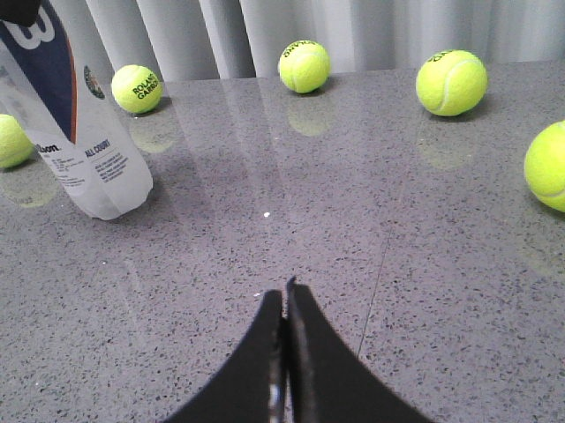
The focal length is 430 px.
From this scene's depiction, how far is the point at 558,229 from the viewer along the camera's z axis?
11.95 inches

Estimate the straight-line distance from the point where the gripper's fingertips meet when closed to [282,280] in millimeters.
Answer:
197

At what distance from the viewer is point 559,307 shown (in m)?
0.253

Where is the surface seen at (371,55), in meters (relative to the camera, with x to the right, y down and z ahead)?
(0.132, -0.211, 0.632)

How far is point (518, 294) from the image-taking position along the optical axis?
266mm

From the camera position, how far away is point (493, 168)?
1.228ft

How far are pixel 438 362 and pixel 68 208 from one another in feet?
1.261

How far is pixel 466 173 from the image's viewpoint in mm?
376

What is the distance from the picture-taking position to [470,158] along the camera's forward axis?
393 mm

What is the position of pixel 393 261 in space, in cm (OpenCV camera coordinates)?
(8.0, 4.2, 30.7)

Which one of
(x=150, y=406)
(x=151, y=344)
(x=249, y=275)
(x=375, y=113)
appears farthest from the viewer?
(x=375, y=113)

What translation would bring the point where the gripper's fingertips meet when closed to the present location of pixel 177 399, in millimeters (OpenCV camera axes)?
(-61, 82, 135)

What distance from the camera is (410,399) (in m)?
0.226

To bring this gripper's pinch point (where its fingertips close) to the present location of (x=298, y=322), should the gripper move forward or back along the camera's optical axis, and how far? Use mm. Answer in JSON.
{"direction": "back", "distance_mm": 24}

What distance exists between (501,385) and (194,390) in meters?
0.166

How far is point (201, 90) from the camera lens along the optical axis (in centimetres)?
68.3

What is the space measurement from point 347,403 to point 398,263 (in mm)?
251

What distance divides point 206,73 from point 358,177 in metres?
0.448

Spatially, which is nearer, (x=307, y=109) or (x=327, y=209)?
(x=327, y=209)

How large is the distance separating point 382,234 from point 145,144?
0.348m

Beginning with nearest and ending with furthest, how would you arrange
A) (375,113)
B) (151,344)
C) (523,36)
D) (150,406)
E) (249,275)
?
1. (150,406)
2. (151,344)
3. (249,275)
4. (375,113)
5. (523,36)

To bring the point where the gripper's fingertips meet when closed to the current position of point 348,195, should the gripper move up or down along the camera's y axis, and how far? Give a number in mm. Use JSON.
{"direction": "up", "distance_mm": 37}

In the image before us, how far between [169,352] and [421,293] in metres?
0.165

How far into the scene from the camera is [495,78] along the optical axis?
20.32 inches

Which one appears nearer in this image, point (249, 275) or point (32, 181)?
point (249, 275)

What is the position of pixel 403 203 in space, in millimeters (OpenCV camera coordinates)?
(102, 1, 359)

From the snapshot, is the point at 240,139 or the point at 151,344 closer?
the point at 151,344
